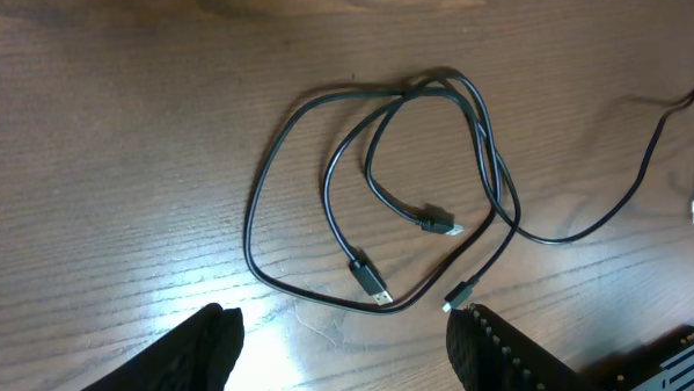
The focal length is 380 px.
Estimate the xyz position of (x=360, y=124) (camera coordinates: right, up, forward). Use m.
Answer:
(0.009, 0.048, 0.256)

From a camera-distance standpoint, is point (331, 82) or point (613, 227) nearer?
point (331, 82)

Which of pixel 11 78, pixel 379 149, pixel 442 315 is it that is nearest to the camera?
pixel 11 78

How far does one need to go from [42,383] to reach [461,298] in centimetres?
28.6

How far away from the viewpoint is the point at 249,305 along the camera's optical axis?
0.819ft

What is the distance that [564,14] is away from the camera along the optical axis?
1.047 ft

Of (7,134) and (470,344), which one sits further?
(7,134)

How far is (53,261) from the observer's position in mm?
204

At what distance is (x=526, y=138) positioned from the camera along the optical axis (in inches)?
12.65

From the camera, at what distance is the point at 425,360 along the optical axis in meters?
0.31

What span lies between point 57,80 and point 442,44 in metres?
0.24

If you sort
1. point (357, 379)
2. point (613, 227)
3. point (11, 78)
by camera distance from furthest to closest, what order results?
point (613, 227) → point (357, 379) → point (11, 78)

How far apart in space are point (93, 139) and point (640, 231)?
0.50m

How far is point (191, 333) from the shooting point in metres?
0.08

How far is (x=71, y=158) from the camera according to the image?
20.1 centimetres

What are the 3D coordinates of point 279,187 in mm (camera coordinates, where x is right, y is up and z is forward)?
(-44, 5, 246)

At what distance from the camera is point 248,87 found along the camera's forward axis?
23.0cm

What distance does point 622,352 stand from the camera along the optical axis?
0.42 m

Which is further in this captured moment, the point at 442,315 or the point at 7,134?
the point at 442,315

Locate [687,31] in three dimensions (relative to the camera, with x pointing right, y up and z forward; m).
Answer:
(0.353, 0.169, 0.385)

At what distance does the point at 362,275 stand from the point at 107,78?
19.9 centimetres

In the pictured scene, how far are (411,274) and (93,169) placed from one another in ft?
0.73

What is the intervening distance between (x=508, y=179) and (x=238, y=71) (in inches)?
9.00
